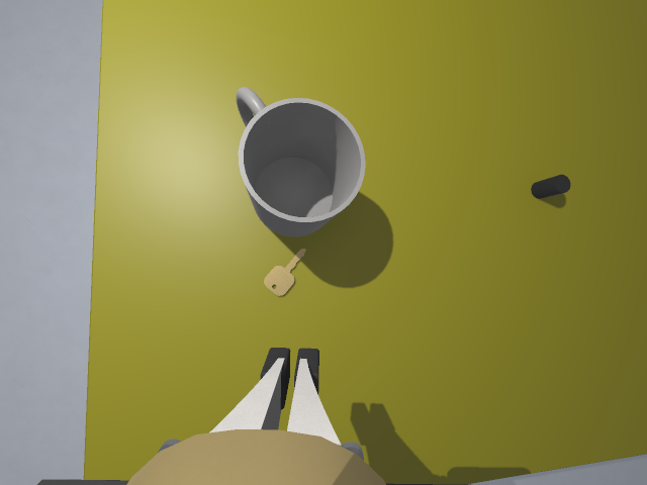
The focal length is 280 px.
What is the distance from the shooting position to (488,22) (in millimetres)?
319

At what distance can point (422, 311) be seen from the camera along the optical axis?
28.0 cm

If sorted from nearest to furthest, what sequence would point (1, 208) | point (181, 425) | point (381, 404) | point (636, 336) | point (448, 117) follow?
point (181, 425), point (381, 404), point (448, 117), point (636, 336), point (1, 208)

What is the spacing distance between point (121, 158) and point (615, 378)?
55.6cm

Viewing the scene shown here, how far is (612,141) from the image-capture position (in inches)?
13.25

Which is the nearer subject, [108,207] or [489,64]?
[108,207]

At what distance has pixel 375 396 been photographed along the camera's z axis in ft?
0.87

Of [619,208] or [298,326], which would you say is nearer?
[298,326]

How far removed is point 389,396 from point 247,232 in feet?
0.68

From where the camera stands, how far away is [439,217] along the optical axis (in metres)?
0.29

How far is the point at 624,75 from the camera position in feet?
1.14

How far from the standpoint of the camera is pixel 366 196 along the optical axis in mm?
279

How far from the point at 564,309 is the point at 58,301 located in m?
1.29

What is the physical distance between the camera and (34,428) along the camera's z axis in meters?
0.87

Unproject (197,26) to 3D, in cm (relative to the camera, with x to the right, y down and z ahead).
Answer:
(-11.9, -20.4, 26.4)

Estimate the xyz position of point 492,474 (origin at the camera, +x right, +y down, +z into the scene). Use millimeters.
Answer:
(170, 233, 280)

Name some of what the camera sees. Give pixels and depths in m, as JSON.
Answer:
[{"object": "key", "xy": [282, 276], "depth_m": 0.256}, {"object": "mug", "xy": [297, 162], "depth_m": 0.266}, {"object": "cap", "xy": [551, 187], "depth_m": 0.289}]

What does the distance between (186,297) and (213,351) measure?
2.08 inches
